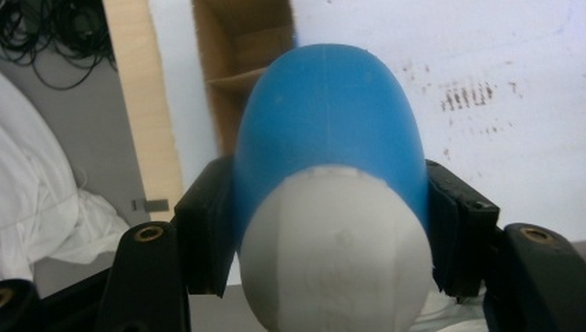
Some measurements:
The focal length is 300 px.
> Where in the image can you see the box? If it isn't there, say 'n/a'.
x=237, y=62
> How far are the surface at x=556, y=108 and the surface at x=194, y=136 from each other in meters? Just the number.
0.540
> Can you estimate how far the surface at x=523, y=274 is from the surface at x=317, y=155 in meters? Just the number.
0.049
